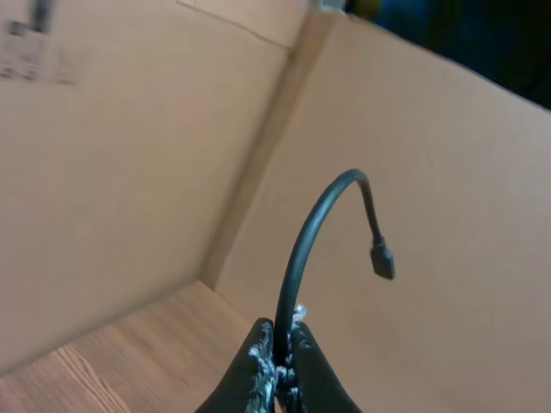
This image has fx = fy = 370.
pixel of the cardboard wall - (x=91, y=172)
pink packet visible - False.
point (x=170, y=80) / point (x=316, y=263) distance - 0.50 metres.
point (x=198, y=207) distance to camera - 0.88 metres.
